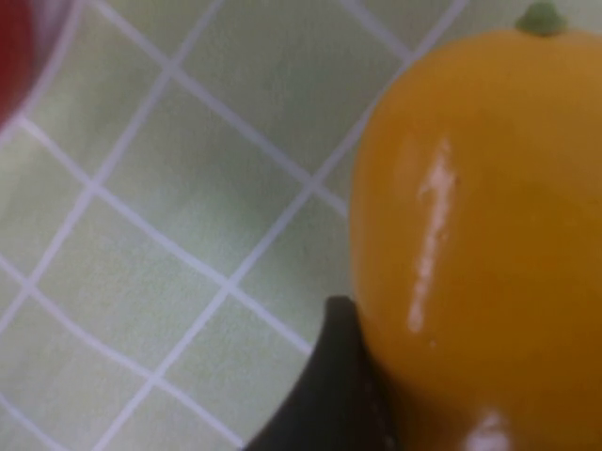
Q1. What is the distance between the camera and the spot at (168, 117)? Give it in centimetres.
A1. About 16.1 centimetres

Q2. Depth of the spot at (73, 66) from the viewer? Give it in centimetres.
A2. About 16.2 centimetres

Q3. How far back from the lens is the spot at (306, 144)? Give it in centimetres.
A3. About 16.0 centimetres

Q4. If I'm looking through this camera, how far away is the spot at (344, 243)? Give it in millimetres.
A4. About 163 millimetres

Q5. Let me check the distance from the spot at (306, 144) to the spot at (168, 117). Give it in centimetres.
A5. About 3.9 centimetres

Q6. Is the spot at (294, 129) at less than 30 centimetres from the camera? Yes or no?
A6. Yes

